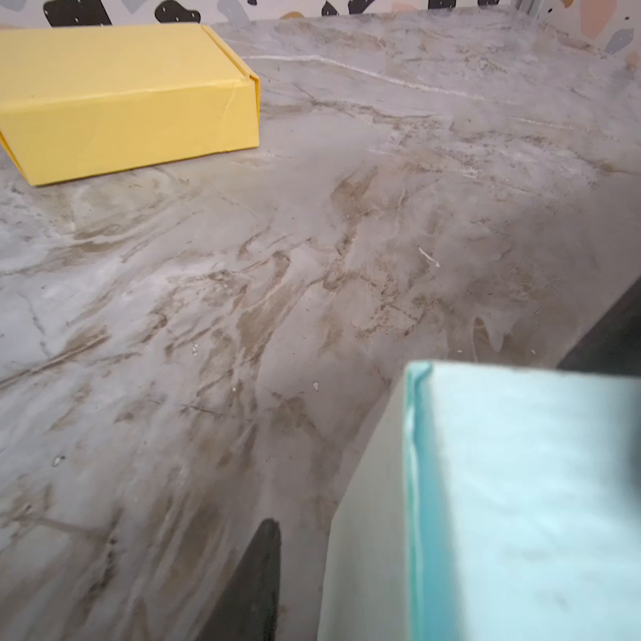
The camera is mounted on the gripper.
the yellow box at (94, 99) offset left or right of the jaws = left by 12.9 cm
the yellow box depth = 20.4 cm
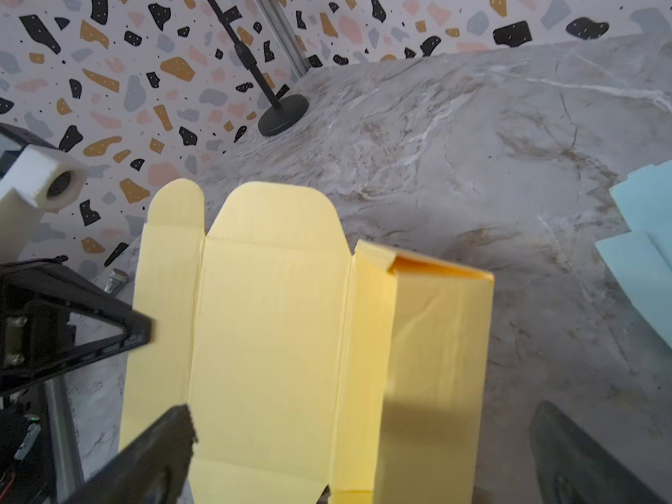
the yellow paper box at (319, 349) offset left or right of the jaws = left by 2.3 cm
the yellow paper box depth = 20.7 cm
